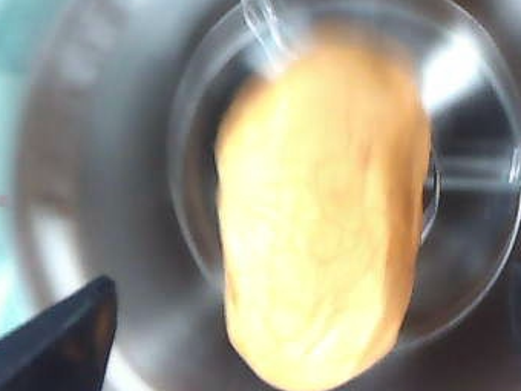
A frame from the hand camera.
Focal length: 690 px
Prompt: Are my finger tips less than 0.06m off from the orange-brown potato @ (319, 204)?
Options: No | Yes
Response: Yes

